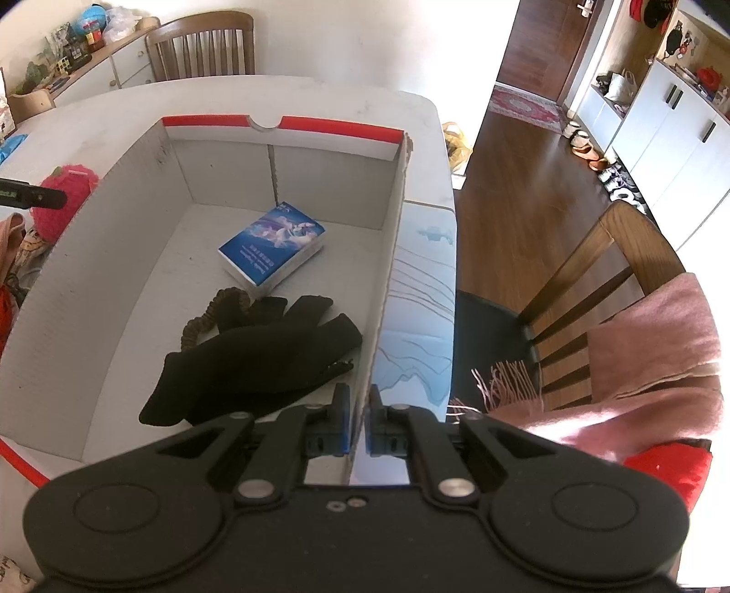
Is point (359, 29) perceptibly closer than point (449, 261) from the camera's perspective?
No

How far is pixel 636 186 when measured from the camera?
154.9 cm

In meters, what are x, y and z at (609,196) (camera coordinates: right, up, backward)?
(1.557, 0.740, -1.665)

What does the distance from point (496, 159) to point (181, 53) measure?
1.64 meters

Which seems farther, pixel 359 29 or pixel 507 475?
pixel 359 29

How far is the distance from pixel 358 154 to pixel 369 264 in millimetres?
99

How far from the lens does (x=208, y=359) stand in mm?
206

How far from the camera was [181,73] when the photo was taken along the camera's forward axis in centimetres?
96.7

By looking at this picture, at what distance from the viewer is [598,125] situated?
182.2 centimetres

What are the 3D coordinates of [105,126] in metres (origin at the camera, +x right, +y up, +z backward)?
(-0.461, 0.339, -0.419)

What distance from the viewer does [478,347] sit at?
0.65 meters

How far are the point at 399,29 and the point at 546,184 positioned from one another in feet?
3.98

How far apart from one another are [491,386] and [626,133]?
219.1 centimetres

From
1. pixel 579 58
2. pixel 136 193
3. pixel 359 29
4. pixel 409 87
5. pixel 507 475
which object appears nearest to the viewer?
pixel 507 475

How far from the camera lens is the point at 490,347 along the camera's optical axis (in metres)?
0.66

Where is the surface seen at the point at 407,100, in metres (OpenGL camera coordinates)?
(0.071, 0.340, -0.470)

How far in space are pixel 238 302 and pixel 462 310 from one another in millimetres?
531

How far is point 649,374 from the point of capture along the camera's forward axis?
34.3 centimetres

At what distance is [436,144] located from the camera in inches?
16.41

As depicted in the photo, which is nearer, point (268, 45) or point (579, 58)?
point (268, 45)

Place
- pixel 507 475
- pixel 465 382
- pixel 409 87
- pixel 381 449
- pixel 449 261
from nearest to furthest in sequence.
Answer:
1. pixel 507 475
2. pixel 381 449
3. pixel 449 261
4. pixel 465 382
5. pixel 409 87

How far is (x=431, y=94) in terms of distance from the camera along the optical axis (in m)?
1.09

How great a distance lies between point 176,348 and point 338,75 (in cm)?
122.5
